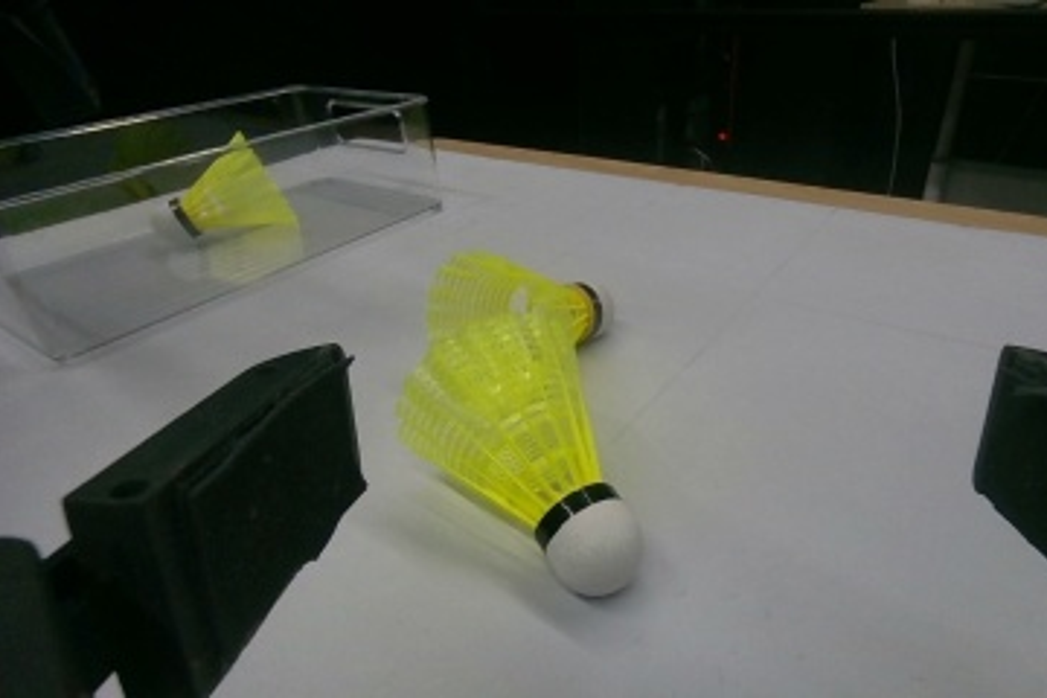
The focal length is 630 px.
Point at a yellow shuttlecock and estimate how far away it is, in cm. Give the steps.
Pixel: (495, 426)
Edges: (463, 327), (550, 568)
Apparent size = √((550 − 463)² + (568 − 327)²) = 256 px
Real size ≈ 7.3 cm
Depth = focal length × real size / apparent size = 630 × 7.3 / 256 = 18.0 cm
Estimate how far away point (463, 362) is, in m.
0.186
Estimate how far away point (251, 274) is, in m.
0.358
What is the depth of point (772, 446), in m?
0.229
